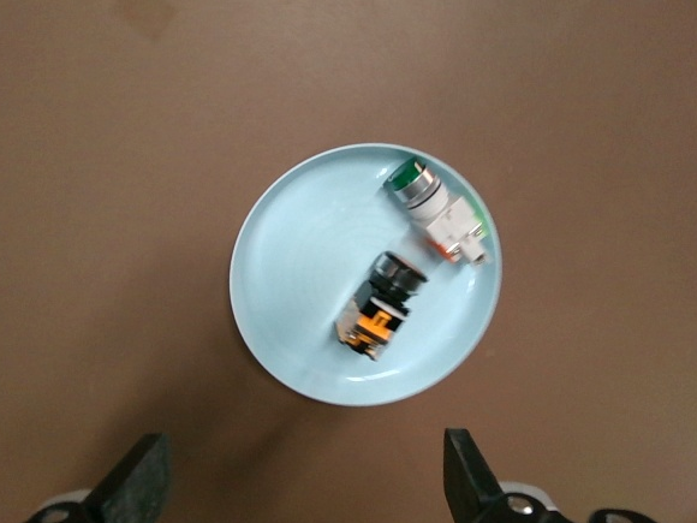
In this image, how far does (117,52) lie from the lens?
0.887 ft

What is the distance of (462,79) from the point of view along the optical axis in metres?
0.31

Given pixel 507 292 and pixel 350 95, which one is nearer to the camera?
pixel 350 95

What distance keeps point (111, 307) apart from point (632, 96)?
38.8 centimetres

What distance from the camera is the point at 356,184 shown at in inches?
12.23

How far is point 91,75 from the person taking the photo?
272 millimetres

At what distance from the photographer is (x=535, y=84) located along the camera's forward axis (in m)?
0.32

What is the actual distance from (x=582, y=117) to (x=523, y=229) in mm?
86

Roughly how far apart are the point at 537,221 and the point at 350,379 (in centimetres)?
18.0

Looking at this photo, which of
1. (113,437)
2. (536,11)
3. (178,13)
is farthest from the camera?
(113,437)

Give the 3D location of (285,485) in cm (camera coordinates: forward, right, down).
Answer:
(36.9, -5.1, 17.9)

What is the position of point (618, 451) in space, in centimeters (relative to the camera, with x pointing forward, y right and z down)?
(41.3, 23.9, 16.8)

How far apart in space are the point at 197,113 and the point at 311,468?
277mm

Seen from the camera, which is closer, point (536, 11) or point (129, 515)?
point (129, 515)

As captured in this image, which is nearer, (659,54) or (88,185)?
(88,185)

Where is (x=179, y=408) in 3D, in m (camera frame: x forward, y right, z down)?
(0.338, -0.124, 0.108)

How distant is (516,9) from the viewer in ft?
0.98

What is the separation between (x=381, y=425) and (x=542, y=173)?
0.23m

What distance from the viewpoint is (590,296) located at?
0.36 m

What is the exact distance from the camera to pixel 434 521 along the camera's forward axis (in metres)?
0.40

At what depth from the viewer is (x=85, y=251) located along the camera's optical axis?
0.978 feet

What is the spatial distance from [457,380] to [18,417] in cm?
32.3

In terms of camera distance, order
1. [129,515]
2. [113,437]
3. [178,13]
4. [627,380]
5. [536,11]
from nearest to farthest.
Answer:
1. [129,515]
2. [178,13]
3. [536,11]
4. [113,437]
5. [627,380]
